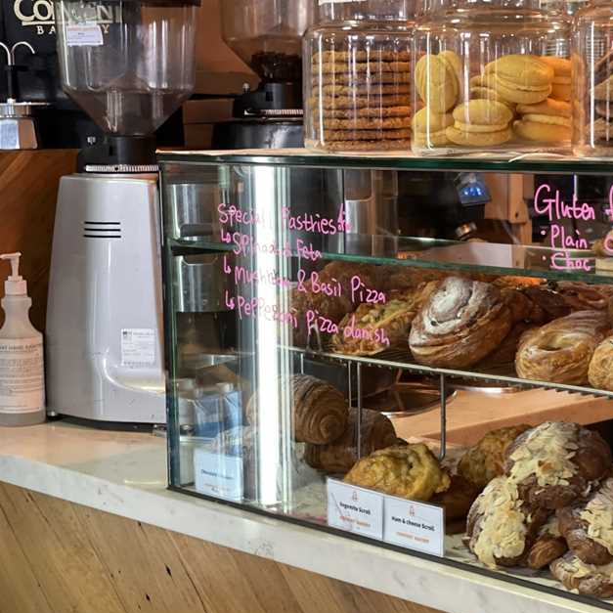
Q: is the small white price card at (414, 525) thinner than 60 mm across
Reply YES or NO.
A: NO
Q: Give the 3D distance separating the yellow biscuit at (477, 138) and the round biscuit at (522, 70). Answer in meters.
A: 0.088 m
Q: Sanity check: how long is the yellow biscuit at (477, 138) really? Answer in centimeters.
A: 6.8 cm
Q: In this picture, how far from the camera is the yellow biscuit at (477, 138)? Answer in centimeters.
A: 208.3 cm
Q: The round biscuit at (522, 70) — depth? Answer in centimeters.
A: 205.5 cm
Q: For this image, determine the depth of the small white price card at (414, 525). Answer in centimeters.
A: 216.7 cm
